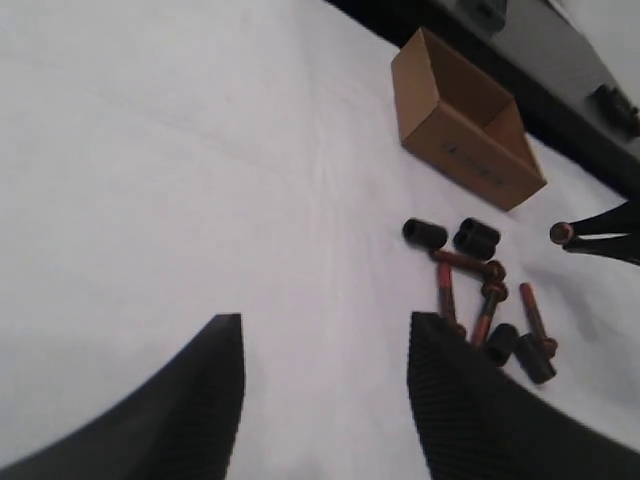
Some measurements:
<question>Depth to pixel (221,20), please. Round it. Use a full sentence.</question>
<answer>Looking through the camera, pixel (221,20) is about 16in away.</answer>
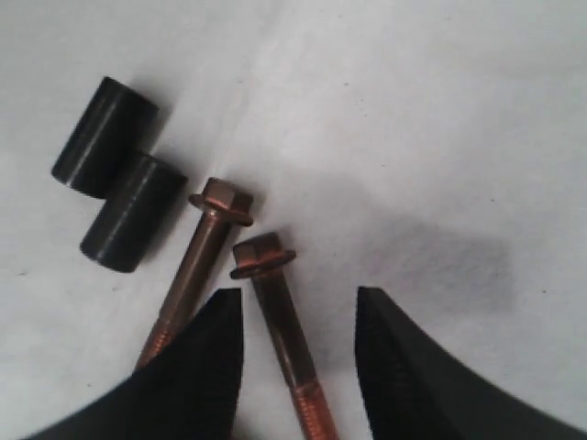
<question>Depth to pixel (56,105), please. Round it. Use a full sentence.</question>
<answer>Looking through the camera, pixel (56,105) is about 6in away.</answer>
